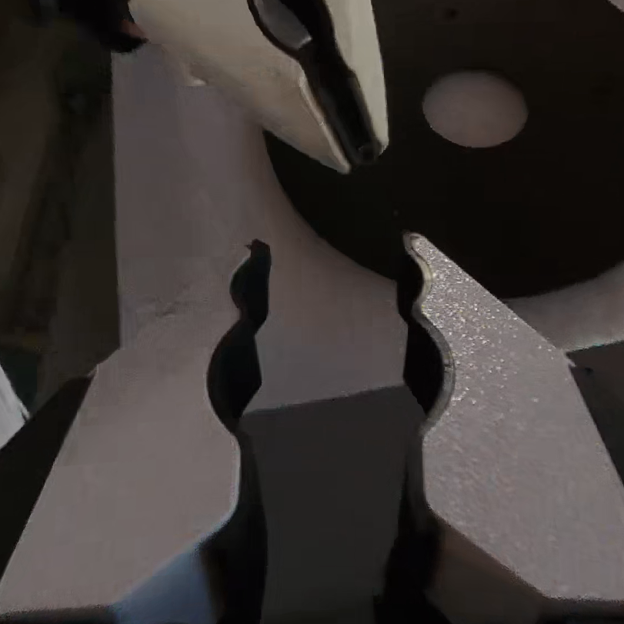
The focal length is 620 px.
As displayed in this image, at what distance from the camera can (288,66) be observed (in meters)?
0.15

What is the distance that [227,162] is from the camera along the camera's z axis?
231 mm

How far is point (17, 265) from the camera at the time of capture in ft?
4.78

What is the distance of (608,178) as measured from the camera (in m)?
0.21

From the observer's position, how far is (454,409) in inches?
3.43

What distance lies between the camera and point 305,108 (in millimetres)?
149

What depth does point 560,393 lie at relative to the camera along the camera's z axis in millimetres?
89

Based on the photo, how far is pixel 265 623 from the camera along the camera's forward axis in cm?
16.7

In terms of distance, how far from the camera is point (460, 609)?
7.1cm
